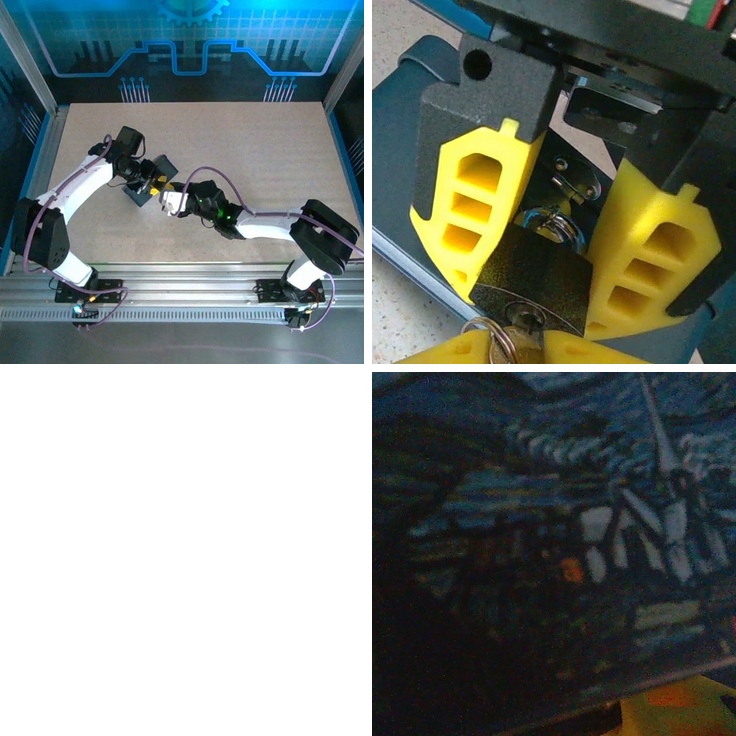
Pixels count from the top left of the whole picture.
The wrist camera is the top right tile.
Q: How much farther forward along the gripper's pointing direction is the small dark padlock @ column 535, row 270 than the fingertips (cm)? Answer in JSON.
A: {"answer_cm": 1.2}
